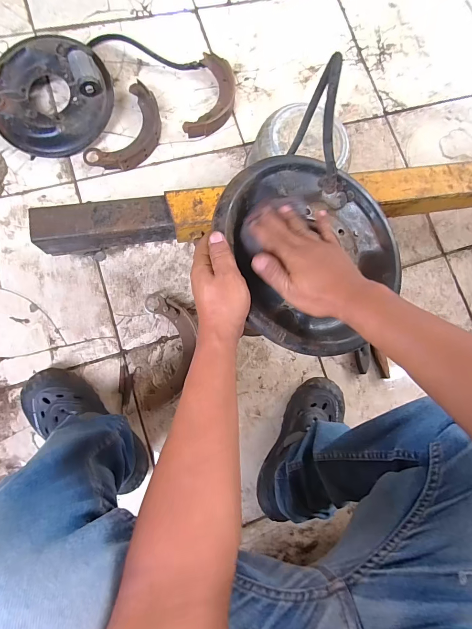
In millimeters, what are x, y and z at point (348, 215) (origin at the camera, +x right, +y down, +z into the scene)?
(162, -141, 451)

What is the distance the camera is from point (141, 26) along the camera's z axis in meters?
0.779

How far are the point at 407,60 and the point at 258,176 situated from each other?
81.2 centimetres

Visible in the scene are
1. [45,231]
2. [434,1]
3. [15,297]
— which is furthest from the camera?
[434,1]

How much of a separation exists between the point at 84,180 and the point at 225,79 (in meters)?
0.410

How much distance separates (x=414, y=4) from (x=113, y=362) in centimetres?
125.0

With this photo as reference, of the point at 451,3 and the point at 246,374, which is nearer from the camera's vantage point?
the point at 246,374

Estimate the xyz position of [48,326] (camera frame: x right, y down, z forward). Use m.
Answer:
(-0.389, 0.024, 0.653)

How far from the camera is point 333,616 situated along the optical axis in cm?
30.4

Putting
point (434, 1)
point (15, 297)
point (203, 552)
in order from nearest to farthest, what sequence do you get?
point (203, 552)
point (15, 297)
point (434, 1)

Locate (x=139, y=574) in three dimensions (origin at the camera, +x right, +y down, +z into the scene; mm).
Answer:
(-67, 182, 220)

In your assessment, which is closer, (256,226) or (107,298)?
(256,226)

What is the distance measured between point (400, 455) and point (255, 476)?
0.331m

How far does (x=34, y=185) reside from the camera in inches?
27.35

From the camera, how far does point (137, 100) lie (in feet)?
2.421

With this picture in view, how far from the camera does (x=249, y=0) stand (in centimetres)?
83.0

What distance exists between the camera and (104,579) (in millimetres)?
216

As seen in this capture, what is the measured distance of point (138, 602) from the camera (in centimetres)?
20.8

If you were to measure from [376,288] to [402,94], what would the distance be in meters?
0.824

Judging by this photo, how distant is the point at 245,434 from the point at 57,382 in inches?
14.96

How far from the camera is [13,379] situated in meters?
0.632

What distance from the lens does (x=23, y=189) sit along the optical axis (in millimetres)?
691
